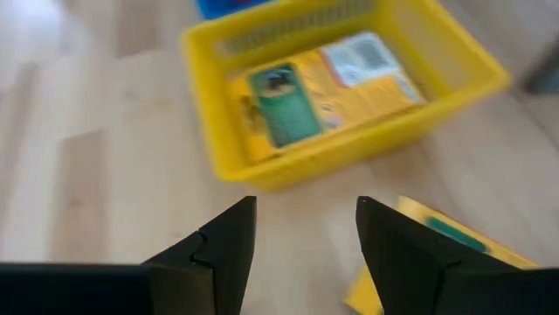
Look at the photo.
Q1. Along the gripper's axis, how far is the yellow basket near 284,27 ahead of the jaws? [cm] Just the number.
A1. 12.0

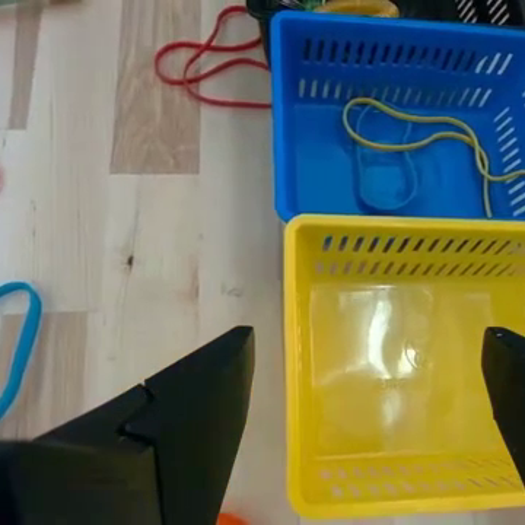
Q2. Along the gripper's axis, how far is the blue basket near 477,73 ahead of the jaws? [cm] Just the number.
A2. 19.6

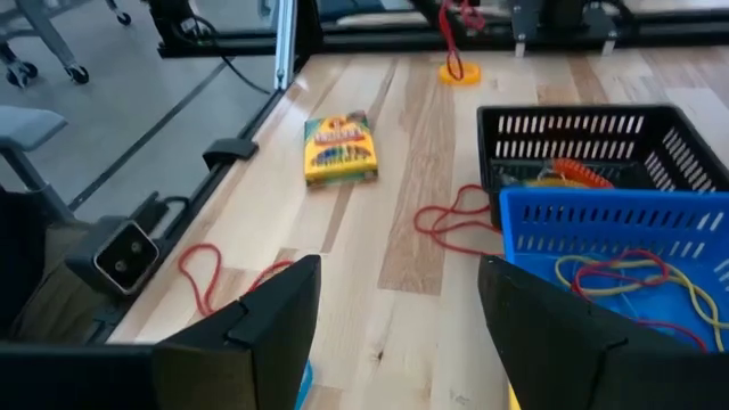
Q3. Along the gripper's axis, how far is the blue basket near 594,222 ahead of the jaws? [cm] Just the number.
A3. 13.4

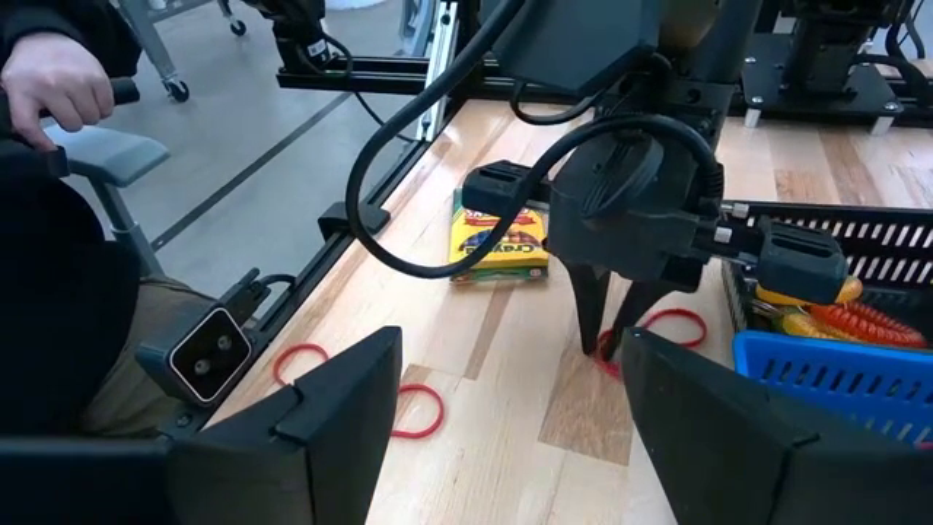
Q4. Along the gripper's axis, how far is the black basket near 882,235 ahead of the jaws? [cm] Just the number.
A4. 17.7

